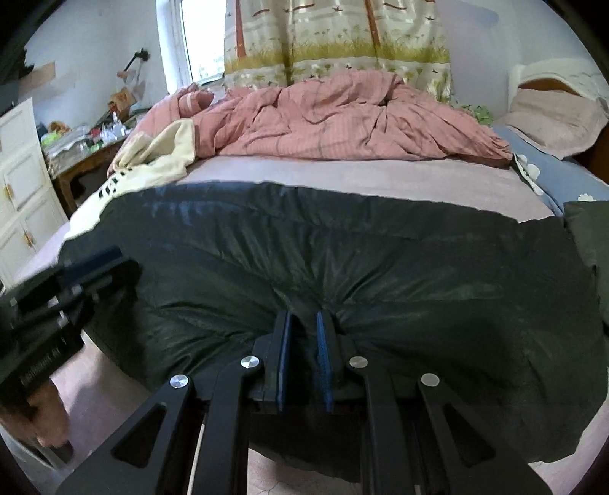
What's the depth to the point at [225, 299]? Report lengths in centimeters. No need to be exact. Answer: Estimated at 12 cm.
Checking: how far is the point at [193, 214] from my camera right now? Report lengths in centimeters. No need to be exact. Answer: It's roughly 19 cm from the lens.
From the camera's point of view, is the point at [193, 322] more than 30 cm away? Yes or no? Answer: No
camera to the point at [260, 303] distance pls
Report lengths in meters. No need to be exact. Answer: That's 0.12 m.
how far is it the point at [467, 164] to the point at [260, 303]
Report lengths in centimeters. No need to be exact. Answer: Straight line: 56 cm.
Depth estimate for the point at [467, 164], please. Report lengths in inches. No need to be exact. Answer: Approximately 17 in.
